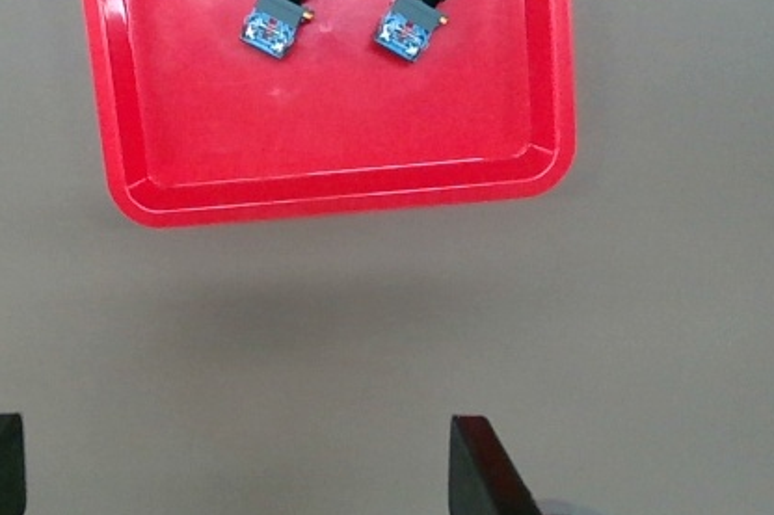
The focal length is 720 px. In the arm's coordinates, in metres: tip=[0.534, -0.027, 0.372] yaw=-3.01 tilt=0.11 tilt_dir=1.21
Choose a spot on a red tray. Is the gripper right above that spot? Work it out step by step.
Red tray: at (218, 132)
Going straight down, the gripper lands at: (298, 147)
Gap right in the picture ≈ -0.058 m
Gap up in the picture ≈ 0.012 m
Picture right, in the arm's axes = (cos(yaw), sin(yaw)) = (cos(-3.01), sin(-3.01)) = (-0.991, -0.131)
Picture up, in the arm's axes = (-sin(yaw), cos(yaw)) = (0.131, -0.991)
Move = gap right * picture right + gap up * picture up = -0.058 * (-0.991, -0.131) + 0.012 * (0.131, -0.991) = (0.059, -0.004) m
Goal = tip + move = (0.534, -0.027) + (0.059, -0.004) = (0.593, -0.031) m
Length of the move = sqrt(0.059^2 + (-0.004)^2) = 0.059 m
Lined up (within 0.02 m)? 0.059 >= 0.02, so no
